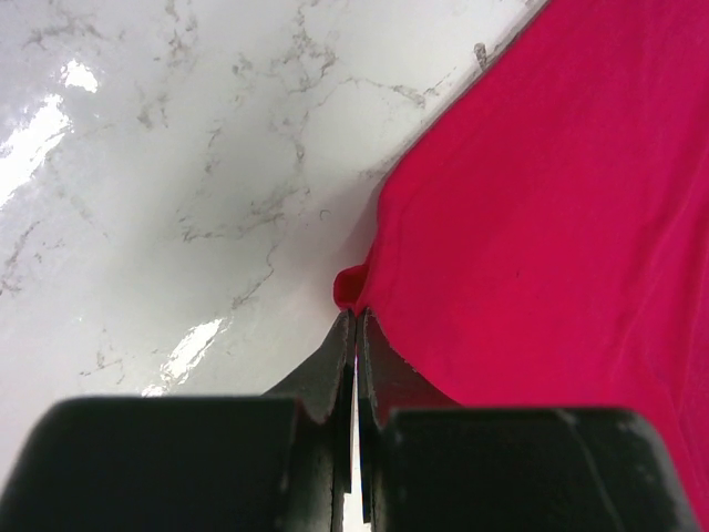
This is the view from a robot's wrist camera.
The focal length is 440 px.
(1) If you measured from the camera, how much farther would pixel (x=397, y=236) be than pixel (x=624, y=504)?
a) 24.1 cm
b) 16.1 cm
Solution: b
(2) Which is the far one, pixel (x=284, y=245) or pixel (x=589, y=166)?
a) pixel (x=589, y=166)
b) pixel (x=284, y=245)
Solution: a
(3) Distance of pixel (x=183, y=213) from the lens?
a) 3.5 cm
b) 30.1 cm
c) 14.7 cm
d) 7.1 cm
Solution: c
(4) How far does pixel (x=274, y=297) lie from the point of view of this shot?
a) 4.8 cm
b) 17.0 cm
c) 9.1 cm
Solution: b
(5) distance from camera to pixel (x=310, y=307)?
a) 17.8 cm
b) 10.1 cm
Solution: a
(6) I need the actual distance from pixel (x=183, y=213) to pixel (x=310, y=307), not the on-screen one.
a) 0.8 cm
b) 6.1 cm
c) 3.1 cm
d) 1.6 cm
Solution: b
